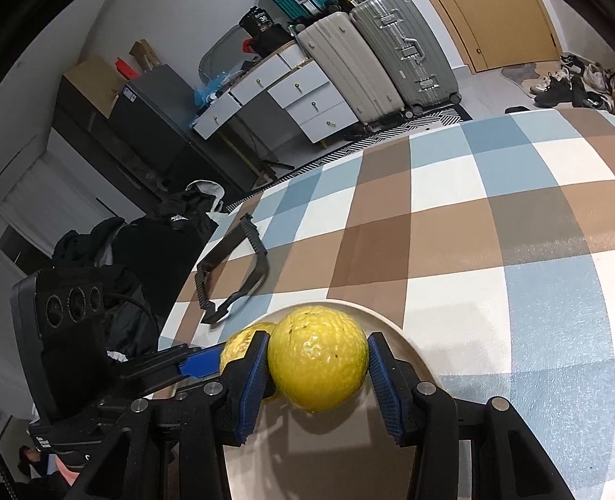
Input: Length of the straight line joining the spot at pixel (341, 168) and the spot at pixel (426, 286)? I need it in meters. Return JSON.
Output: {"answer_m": 0.224}
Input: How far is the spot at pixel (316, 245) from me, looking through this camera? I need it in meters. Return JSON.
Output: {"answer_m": 0.256}
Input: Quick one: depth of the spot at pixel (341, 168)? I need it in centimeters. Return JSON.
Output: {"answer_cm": 33.2}
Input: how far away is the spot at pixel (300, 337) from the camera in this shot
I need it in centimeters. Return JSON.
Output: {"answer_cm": 10.2}
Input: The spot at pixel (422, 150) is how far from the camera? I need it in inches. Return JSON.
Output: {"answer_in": 9.8}
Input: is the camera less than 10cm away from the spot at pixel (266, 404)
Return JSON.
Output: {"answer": false}
